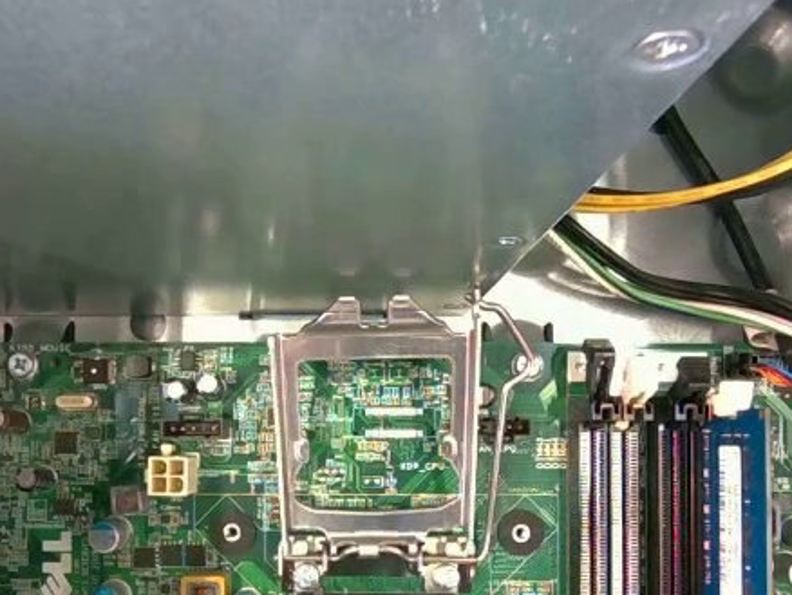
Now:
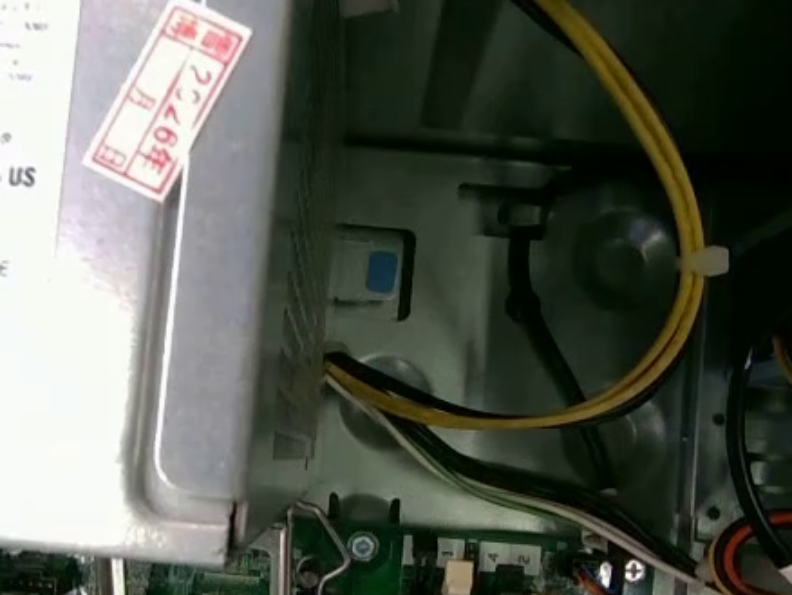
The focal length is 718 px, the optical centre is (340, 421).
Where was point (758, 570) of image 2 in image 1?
out of view
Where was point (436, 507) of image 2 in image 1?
[590, 328]
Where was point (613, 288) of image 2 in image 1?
[750, 92]
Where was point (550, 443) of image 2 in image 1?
[700, 257]
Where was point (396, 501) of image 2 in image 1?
[549, 325]
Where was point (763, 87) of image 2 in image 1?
out of view
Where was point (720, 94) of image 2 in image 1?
out of view
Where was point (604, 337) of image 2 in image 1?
[745, 142]
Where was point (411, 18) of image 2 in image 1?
out of view
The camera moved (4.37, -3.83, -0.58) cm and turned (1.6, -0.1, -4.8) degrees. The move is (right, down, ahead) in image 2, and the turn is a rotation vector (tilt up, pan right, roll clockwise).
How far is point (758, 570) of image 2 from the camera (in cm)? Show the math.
Match in image 1: out of view, so can't triangulate
Depth ~ 16.9 cm
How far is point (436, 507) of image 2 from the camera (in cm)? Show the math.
Match in image 1: (590, 328)
Lens distortion: small
Corrected for the turn = (590, 328) rotated by (-1.6, 0.1, 4.8) degrees = (597, 369)
Disparity in x = 597 - 436 = 161 px
Pixels from centre = 597 - 340 = 257 px
Depth = (focal length * move right - pixels from centre * move ahead) / disparity = (718 * 4.37 - 257 * (-0.58)) / 161 = (3137.66 - (-149.06)) / 161 = 3286.72 / 161 = 20.4 cm
